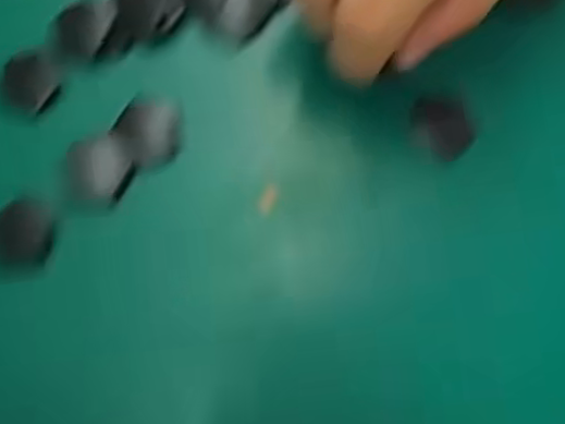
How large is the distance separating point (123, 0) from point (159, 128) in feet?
0.139

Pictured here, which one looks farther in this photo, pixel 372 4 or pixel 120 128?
pixel 120 128

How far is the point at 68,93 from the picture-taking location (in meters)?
0.218

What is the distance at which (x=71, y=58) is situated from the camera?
221 millimetres

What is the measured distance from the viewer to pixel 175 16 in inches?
8.74

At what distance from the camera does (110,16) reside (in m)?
0.220

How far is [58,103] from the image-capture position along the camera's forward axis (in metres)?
0.217

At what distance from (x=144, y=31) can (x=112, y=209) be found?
5.4cm

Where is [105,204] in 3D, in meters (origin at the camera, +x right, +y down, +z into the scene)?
(-0.048, -0.002, 0.211)

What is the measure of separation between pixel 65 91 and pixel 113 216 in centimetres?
4.0

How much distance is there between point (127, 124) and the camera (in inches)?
8.40

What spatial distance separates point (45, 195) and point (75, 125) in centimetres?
2.1

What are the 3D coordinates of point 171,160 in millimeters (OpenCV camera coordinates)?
(-31, -15, 214)

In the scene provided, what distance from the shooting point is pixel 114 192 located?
8.32 inches

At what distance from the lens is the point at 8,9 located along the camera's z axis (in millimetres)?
230

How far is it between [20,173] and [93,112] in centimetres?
2.5

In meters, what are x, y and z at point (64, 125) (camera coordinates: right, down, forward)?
(-0.061, -0.024, 0.215)

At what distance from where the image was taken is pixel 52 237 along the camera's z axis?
0.686 ft
